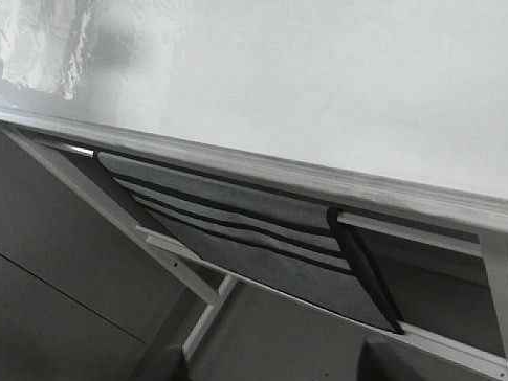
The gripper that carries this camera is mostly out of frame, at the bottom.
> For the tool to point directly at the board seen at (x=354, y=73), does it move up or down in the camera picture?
up
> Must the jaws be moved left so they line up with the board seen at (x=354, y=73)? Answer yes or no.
No
